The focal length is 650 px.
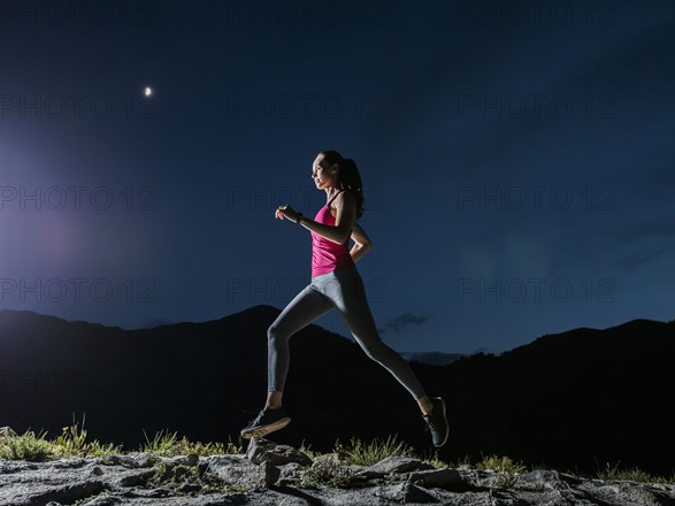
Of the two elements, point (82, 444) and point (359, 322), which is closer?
point (359, 322)

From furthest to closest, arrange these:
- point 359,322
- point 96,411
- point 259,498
1. point 96,411
2. point 359,322
3. point 259,498

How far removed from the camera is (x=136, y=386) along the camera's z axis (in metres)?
40.1

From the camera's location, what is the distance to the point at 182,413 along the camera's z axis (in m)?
36.5

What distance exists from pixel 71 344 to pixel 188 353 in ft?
28.5

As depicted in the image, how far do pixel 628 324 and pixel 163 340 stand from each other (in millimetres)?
31146

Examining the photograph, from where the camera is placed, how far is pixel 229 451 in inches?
270

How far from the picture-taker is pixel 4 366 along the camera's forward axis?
42.5 metres

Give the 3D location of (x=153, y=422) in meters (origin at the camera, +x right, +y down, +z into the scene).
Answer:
(-10.19, 9.40, 36.08)

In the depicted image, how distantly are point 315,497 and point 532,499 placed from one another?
1.79 m

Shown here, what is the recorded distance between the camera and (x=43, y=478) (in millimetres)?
5566

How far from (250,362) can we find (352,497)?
39.6m

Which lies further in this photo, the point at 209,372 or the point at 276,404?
the point at 209,372

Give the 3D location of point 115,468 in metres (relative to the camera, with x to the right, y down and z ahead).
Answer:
(-2.04, 1.98, 5.97)

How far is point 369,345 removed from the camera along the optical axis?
5.98m

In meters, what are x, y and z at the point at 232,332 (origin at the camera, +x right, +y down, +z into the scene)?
(-7.68, 5.87, 47.78)

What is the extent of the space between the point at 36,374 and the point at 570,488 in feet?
136

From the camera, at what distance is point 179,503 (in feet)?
15.7

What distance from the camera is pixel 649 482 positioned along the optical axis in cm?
714

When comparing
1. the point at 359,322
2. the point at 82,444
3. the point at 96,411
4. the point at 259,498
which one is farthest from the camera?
the point at 96,411

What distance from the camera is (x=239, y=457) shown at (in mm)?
6328

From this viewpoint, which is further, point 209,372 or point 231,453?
point 209,372

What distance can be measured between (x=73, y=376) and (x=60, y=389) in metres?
1.01
